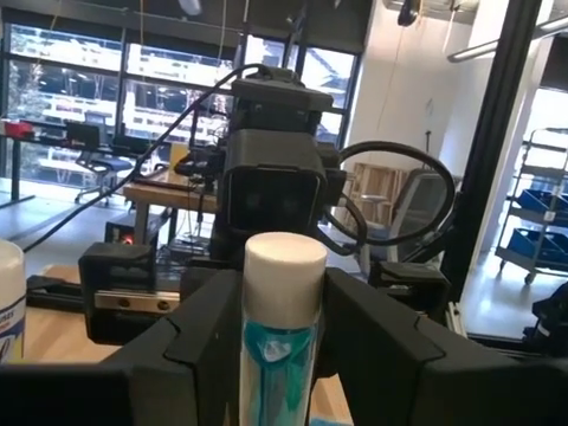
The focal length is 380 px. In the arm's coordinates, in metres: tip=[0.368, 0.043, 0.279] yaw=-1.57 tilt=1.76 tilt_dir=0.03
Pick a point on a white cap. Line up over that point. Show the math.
White cap: pixel (285, 256)
Where the gripper would land: (282, 283)
Error right in the picture ≈ -0.001 m
Error up in the picture ≈ -0.008 m (measured in the arm's xy plane; from this camera angle, the point appears above the landing spot)
Picture right, in the arm's axes = (cos(yaw), sin(yaw)) = (cos(-1.57), sin(-1.57)) = (0.001, -1.000)
Picture up, in the arm's axes = (-sin(yaw), cos(yaw)) = (1.000, 0.001)
Move = error right * picture right + error up * picture up = -0.001 * (0.001, -1.000) + (-0.008) * (1.000, 0.001) = (-0.008, 0.001) m
Goal = tip + move = (0.368, 0.043) + (-0.008, 0.001) = (0.360, 0.044) m
Length of the move = sqrt((-0.008)^2 + 0.001^2) = 0.008 m
Lined up to begin with (within 0.02 m)? 0.008 < 0.02, so yes
